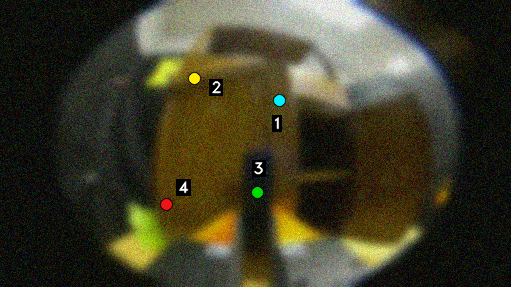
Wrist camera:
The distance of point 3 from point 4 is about 21.0 centimeters.
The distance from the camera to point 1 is 17.7 centimeters.
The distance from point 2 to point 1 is 25.8 centimeters.
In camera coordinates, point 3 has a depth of 12.2 centimeters.
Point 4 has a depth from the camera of 19.8 centimeters.
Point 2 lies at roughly 29.1 centimeters from the camera.
